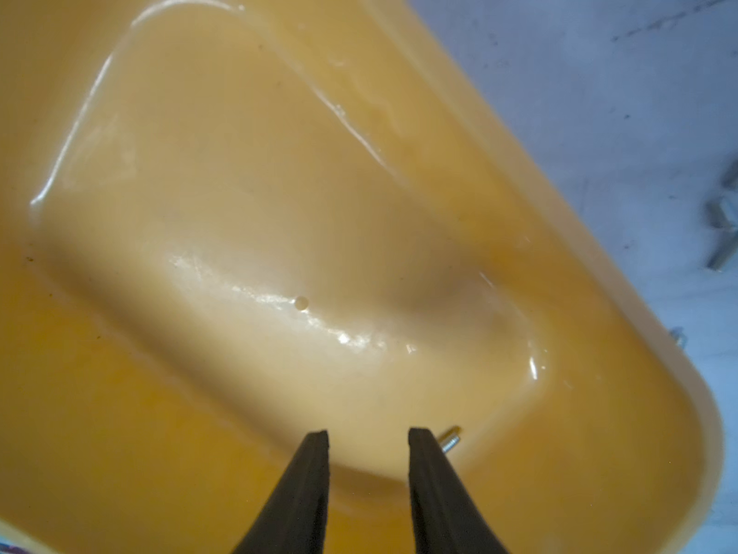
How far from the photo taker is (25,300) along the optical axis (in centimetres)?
12.6

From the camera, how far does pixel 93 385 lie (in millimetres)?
132

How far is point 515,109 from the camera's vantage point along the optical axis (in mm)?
120

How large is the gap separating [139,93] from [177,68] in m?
0.017

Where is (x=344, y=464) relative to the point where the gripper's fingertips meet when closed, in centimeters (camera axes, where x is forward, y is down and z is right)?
(6.9, 4.2, -1.3)

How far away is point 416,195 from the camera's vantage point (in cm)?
12.7

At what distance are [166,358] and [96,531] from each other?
60mm

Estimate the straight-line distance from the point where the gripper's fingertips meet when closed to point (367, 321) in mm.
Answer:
55

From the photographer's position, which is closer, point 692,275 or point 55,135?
point 55,135

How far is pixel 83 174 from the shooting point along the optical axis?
4.76 inches

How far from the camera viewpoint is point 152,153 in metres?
0.120

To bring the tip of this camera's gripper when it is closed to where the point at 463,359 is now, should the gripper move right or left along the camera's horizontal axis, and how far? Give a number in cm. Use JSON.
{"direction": "right", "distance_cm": 4.5}

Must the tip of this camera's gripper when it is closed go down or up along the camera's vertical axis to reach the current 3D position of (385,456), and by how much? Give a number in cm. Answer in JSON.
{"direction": "down", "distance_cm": 3.8}

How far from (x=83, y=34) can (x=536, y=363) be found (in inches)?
8.56

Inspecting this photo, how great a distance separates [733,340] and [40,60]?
0.307 metres

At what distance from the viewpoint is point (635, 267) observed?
0.139 meters

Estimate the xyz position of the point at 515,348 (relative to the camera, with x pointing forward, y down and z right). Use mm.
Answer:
(147, 31, 69)

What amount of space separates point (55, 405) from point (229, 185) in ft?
0.347

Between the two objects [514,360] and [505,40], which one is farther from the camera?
[514,360]

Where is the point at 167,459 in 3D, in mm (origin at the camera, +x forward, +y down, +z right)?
(135, 74, -88)

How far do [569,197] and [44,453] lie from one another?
222 mm

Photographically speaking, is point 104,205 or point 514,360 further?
point 514,360

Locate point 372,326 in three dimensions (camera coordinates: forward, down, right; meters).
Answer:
(0.143, 0.021, 0.001)

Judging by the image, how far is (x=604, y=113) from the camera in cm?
12.1

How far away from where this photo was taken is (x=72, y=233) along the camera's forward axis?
127mm
